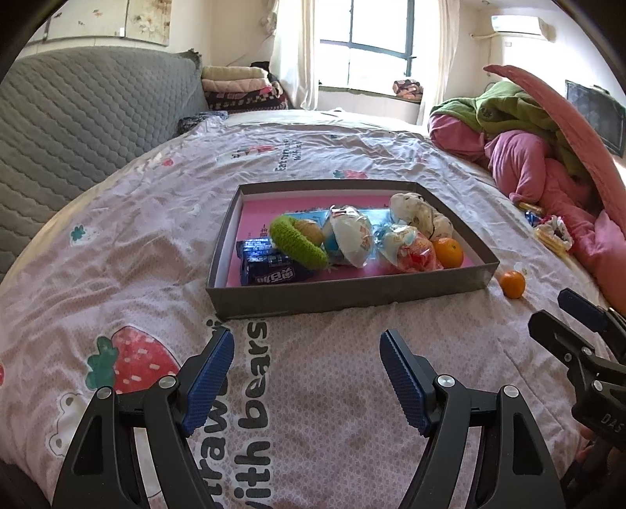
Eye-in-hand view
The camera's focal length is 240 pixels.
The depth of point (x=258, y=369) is 16 cm.
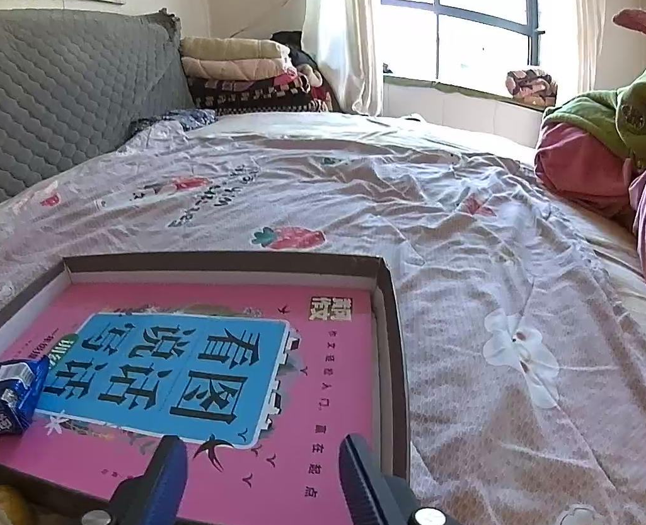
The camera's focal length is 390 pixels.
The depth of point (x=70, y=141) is 94 cm.
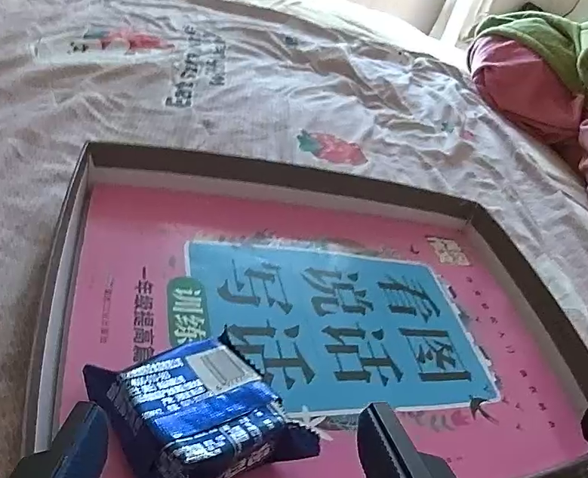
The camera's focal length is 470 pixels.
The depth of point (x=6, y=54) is 37 cm.
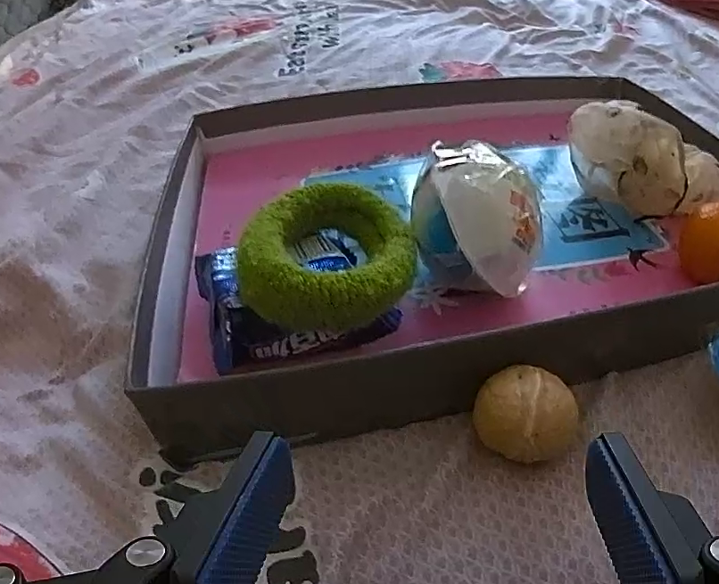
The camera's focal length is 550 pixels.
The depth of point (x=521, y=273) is 20 cm.
